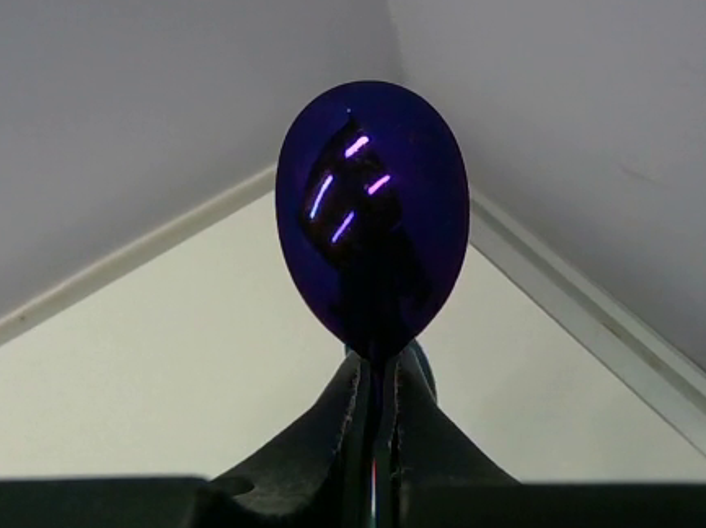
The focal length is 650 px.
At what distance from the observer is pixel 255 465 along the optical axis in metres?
0.085

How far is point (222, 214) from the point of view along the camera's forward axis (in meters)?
0.535

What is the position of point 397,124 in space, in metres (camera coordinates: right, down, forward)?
(0.009, -0.027, 0.127)

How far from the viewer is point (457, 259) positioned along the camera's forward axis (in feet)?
0.435

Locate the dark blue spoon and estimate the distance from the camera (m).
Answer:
(370, 222), 0.122 m

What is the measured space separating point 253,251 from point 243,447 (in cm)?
15.8

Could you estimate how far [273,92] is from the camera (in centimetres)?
52.4

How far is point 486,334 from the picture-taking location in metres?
0.404

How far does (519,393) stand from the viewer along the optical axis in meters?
0.373

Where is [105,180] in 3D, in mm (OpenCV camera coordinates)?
(-183, -62, 496)

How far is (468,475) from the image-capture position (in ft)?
0.255

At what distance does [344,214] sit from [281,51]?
0.419 metres

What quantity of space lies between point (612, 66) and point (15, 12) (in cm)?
34.8

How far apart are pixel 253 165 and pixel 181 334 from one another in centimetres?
17.1

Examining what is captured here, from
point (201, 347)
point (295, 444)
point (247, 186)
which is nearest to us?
point (295, 444)

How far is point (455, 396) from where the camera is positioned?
0.381 metres

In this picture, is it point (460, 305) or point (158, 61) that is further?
point (158, 61)

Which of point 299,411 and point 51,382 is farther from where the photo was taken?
point 51,382
